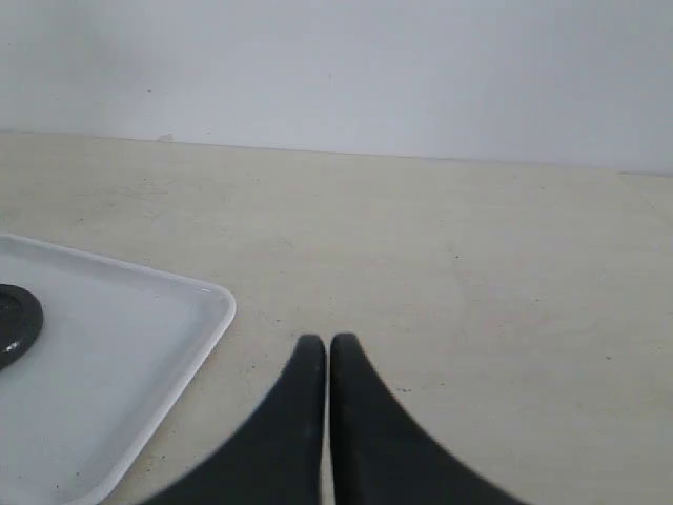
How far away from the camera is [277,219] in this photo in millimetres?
525

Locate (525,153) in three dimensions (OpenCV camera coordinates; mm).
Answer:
(241, -94, 661)

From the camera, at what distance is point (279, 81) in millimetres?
626

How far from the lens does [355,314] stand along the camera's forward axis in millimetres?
408

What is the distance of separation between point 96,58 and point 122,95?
0.049 metres

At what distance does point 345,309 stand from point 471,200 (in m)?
0.242

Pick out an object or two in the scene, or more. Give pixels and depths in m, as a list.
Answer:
- tray [126, 347]: 0.366 m

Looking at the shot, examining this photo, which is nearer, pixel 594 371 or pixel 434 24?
pixel 594 371

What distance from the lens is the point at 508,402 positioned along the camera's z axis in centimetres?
34.1

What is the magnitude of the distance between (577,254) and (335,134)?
317mm

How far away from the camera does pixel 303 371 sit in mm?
96

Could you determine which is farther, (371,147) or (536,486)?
(371,147)

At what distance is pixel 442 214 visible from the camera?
1.810 ft

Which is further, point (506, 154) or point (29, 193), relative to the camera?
point (506, 154)

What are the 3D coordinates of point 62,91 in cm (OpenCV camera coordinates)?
(-33.7, -16.9, 64.8)

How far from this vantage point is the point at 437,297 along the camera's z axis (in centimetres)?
43.1

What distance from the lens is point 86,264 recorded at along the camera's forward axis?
0.439 metres

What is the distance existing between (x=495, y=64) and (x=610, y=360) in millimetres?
360
